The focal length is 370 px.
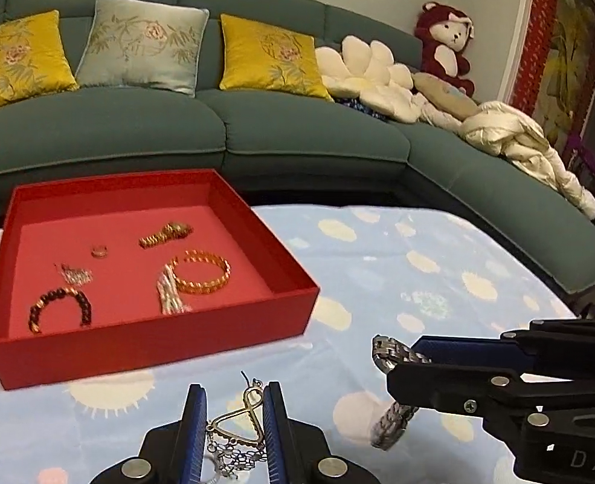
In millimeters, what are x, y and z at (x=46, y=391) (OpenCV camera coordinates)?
(-164, 94, 192)

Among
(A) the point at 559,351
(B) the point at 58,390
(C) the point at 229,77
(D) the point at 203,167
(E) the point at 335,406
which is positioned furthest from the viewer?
(C) the point at 229,77

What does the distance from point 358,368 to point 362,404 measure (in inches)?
1.43

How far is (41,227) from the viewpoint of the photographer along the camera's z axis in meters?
0.348

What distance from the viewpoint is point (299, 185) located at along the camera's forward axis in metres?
1.197

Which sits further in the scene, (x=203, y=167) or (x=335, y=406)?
(x=203, y=167)

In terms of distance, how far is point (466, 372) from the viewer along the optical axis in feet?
0.410

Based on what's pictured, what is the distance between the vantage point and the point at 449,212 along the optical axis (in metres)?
1.160

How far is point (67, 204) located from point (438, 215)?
59.0 centimetres

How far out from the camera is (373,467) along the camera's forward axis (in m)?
0.211

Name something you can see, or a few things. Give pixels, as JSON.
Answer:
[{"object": "dangling earring", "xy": [235, 432]}]

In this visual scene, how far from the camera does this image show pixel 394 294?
0.394m

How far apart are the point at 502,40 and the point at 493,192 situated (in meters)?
1.459

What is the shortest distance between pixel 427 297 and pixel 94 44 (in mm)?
1277

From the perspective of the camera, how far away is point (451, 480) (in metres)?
0.213

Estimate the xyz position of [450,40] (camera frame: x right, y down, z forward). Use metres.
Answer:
(0.958, -1.242, 1.906)

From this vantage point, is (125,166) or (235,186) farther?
(235,186)

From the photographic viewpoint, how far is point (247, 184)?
1.081 metres
